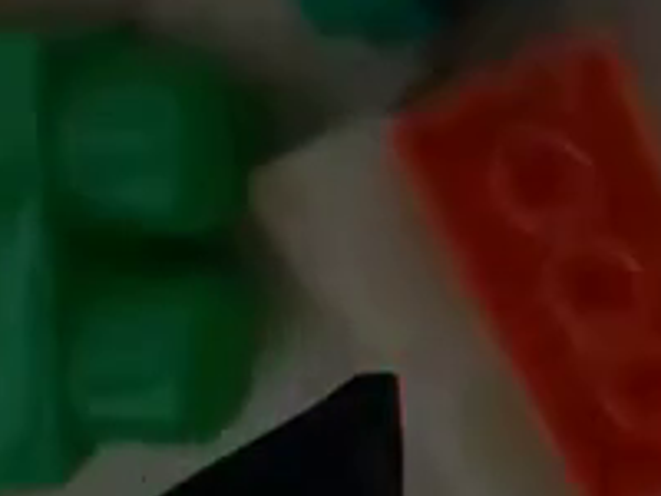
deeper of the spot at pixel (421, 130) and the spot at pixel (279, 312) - the spot at pixel (279, 312)
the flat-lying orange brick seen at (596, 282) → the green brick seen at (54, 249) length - 6.8 centimetres
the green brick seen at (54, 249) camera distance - 14.1 centimetres
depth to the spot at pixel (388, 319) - 15.2 centimetres
